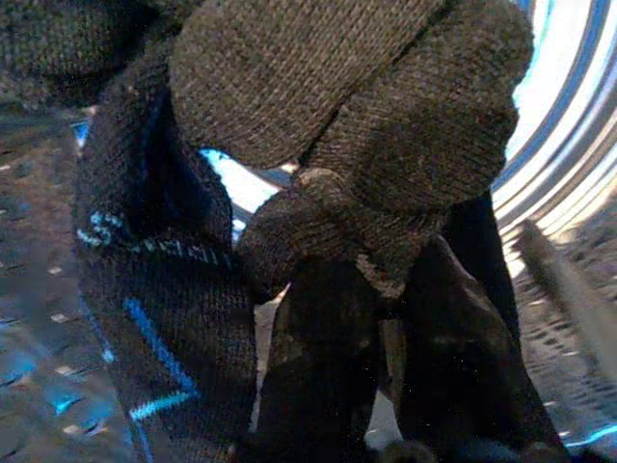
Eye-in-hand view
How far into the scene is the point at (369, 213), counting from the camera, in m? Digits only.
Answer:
0.06
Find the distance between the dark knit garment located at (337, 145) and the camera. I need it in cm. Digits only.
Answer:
6
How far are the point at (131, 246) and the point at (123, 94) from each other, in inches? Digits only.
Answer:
1
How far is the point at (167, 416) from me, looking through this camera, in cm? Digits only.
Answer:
7
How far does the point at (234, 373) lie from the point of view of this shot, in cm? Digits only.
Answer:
7
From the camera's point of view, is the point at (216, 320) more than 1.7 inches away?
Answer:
Yes.
